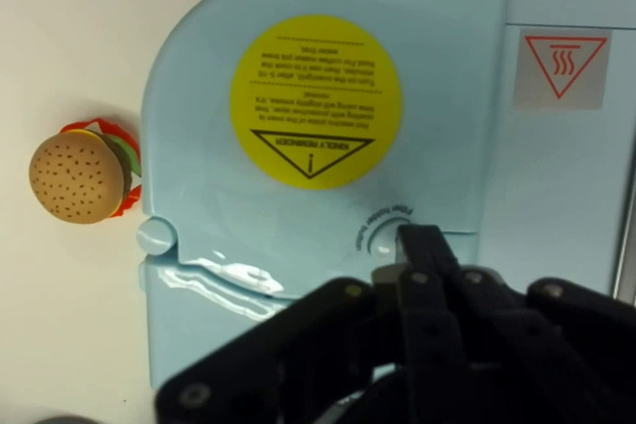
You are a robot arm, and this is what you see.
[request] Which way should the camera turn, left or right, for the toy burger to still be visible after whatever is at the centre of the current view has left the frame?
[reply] left
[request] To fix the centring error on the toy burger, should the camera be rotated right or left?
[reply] left
